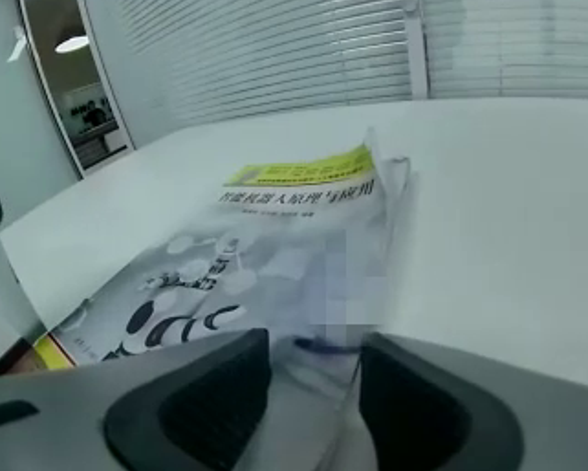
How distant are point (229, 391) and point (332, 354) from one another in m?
0.052

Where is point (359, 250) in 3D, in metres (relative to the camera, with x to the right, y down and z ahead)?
(0.039, 0.009, 0.163)

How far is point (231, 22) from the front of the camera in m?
0.561

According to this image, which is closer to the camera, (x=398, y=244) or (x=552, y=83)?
(x=398, y=244)

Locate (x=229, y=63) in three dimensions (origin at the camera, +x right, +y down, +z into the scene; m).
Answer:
(-0.176, -0.447, 0.634)

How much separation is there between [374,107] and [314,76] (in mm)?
175

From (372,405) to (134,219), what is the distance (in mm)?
308

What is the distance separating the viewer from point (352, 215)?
18.9 cm

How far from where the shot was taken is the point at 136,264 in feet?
0.657

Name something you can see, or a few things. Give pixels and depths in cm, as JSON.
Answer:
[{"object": "book", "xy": [268, 231], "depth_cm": 19.5}]

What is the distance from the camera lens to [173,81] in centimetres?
74.8

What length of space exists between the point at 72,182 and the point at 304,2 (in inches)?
71.57

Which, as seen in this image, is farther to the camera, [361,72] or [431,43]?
[361,72]

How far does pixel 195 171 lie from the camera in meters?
0.396

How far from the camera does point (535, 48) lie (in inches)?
12.82

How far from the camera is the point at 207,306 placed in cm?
14.9

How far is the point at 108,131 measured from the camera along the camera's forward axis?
6.249 feet
